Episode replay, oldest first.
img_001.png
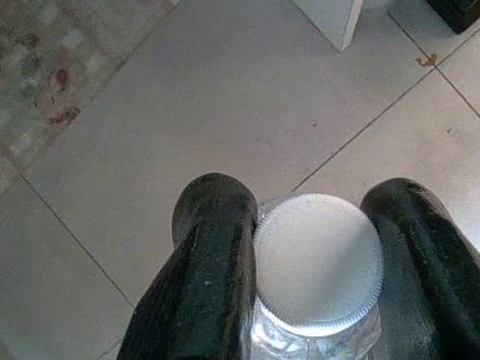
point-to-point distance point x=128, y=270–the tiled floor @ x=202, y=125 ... 0.265 metres.
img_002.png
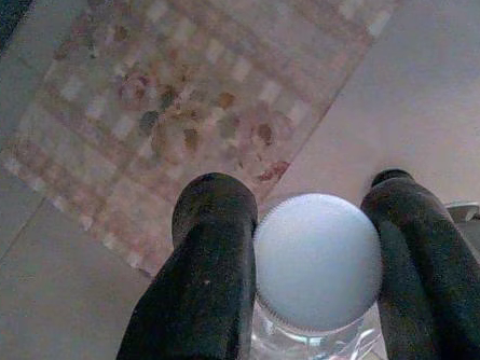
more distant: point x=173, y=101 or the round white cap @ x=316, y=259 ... Point x=173, y=101.
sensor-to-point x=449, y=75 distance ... 0.596 metres.
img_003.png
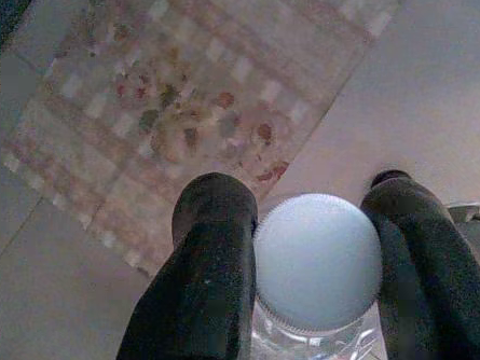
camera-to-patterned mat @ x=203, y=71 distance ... 0.681 metres.
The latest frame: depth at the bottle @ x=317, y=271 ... 0.084 metres.
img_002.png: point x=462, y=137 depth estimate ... 0.599 metres.
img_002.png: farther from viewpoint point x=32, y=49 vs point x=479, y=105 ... Point x=32, y=49.
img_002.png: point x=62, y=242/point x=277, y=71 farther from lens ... Point x=62, y=242.
